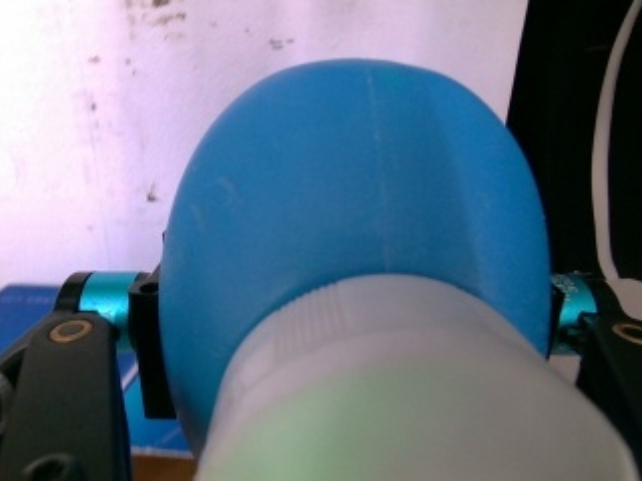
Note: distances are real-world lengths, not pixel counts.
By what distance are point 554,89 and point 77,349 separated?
436 millimetres

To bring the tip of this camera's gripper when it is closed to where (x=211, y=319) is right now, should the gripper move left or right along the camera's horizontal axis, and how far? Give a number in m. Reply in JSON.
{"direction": "left", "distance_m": 0.022}

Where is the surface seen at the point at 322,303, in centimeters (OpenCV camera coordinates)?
(0.0, 1.0, 7.0)

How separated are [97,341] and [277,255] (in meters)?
0.039

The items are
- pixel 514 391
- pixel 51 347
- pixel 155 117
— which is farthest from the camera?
pixel 155 117

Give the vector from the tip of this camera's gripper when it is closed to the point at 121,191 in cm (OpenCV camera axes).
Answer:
(-15.4, -4.0, 20.9)

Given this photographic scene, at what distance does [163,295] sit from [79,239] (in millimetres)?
291

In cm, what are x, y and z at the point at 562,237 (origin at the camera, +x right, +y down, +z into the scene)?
(24.0, -0.3, 45.2)

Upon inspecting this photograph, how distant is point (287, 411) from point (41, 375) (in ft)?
0.155

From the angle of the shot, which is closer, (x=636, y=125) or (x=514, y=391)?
(x=514, y=391)

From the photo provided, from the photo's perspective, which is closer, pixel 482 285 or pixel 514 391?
pixel 514 391

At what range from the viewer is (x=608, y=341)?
8.8 cm

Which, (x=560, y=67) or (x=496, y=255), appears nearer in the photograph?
(x=496, y=255)

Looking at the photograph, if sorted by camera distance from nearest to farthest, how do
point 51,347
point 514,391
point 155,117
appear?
point 514,391 → point 51,347 → point 155,117

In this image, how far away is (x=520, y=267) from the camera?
0.293ft

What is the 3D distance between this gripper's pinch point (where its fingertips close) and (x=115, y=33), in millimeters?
263

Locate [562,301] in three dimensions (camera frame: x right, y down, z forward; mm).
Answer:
(55, 14, 104)

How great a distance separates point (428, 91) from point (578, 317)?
6.1 cm

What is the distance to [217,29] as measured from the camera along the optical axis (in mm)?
286

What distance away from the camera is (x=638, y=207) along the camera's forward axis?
1.401ft

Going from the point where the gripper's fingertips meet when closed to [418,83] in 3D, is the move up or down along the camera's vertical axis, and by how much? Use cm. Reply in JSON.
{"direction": "up", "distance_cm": 3.5}

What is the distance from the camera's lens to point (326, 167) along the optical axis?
0.084m

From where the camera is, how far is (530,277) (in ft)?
0.299

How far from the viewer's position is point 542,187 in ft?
1.414

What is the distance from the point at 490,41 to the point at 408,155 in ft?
0.854

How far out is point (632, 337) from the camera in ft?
0.296

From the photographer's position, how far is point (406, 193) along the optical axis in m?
0.084
